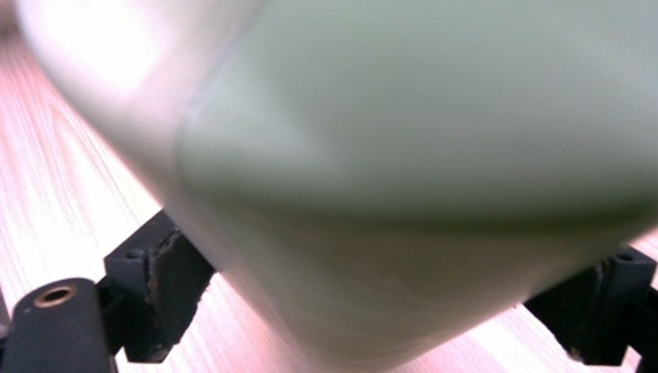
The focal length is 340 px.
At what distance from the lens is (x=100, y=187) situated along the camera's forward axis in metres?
0.233

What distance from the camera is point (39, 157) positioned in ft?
0.816

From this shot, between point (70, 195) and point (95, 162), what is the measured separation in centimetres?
2.9

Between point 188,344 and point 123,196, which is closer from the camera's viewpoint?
point 188,344

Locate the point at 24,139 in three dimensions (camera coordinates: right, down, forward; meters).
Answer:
(-0.235, -0.036, 0.259)

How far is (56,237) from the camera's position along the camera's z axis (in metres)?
0.213

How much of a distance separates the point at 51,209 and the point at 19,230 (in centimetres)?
2.1

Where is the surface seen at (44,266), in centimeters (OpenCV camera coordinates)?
(-17.2, 4.9, 20.2)

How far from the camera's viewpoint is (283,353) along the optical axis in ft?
0.575

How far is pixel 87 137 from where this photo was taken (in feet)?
0.851

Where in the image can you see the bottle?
(404,156)

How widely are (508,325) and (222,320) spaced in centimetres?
15.6

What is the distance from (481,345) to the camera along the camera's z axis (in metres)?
0.177

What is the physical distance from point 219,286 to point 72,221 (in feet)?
0.370

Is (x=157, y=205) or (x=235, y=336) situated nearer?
(x=235, y=336)

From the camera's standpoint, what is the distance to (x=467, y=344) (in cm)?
17.8

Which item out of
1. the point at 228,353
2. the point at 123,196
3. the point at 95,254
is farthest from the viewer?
the point at 123,196

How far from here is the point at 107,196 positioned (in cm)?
22.9
